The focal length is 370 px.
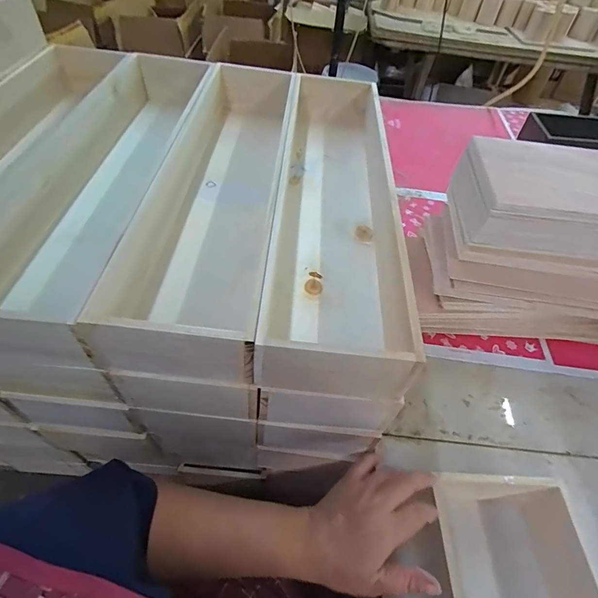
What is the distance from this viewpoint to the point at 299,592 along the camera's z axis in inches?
16.95

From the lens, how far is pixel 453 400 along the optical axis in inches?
20.06

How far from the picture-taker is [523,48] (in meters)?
1.428

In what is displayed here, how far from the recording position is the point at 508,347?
1.872 feet

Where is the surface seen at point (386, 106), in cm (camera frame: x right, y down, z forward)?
(24.5, -54.3, 105.2)

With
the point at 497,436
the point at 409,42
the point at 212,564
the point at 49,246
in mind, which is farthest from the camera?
the point at 409,42

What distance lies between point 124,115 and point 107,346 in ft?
1.456

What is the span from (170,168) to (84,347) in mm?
243

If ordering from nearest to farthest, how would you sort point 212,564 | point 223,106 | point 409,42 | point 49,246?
point 212,564
point 49,246
point 223,106
point 409,42

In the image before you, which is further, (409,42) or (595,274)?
(409,42)

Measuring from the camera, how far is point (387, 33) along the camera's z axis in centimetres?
143.0

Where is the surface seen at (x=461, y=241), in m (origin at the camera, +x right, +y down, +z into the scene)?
(0.208, -0.074, 0.478)

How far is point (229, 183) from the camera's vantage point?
557 millimetres

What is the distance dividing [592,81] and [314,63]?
4.447ft

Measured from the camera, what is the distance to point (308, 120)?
26.44 inches

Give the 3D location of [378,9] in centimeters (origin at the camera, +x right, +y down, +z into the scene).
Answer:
(32.9, -119.9, 154.6)

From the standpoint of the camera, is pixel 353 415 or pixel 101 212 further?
pixel 101 212

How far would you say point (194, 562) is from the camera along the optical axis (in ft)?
0.954

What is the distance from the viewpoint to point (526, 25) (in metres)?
1.527

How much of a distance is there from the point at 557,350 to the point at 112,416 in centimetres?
62.7

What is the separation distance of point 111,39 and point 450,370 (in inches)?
65.93

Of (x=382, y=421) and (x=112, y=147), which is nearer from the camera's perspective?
(x=382, y=421)

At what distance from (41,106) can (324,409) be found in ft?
2.138
